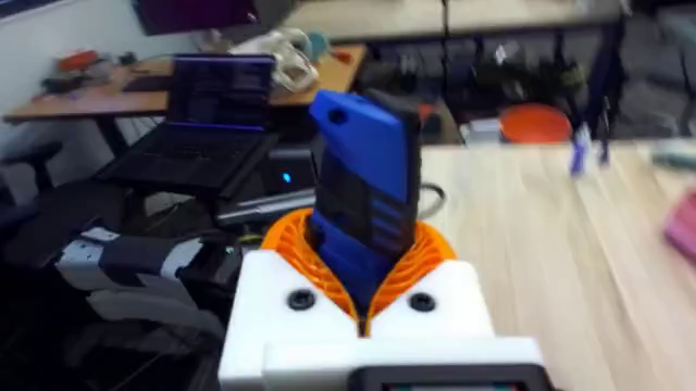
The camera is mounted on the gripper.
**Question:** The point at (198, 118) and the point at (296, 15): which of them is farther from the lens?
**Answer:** the point at (296, 15)

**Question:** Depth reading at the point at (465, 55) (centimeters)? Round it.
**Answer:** 275 cm

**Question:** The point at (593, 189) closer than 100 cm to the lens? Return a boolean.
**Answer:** true

